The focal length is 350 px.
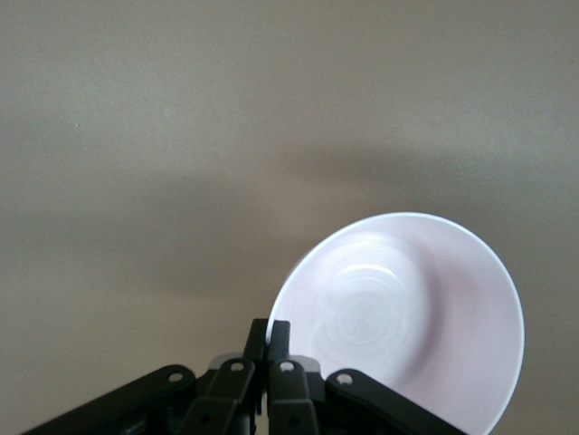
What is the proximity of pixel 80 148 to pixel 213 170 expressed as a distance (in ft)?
0.409

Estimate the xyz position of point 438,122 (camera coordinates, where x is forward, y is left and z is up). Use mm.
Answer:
(337, -141, 95)

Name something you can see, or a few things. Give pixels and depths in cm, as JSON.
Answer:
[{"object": "pink bowl", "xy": [407, 317], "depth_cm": 19.7}]

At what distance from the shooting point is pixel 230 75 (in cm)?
31.8

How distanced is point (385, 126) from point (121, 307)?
32.4 cm

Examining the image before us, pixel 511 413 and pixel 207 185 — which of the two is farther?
pixel 511 413

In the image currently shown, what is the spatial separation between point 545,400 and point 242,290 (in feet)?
1.266

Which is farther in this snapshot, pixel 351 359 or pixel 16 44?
pixel 16 44

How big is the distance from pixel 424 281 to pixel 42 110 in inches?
13.80

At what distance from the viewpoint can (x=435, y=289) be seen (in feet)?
0.619

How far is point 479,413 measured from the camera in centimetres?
15.9

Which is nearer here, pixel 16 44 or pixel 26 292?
pixel 16 44

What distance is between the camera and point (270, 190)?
34.4 cm

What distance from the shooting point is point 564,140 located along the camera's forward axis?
347 millimetres

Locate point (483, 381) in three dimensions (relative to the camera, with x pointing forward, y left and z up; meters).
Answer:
(0.164, -0.090, -0.076)

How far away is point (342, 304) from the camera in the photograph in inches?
7.58

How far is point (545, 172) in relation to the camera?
0.354 metres

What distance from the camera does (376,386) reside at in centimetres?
10.7
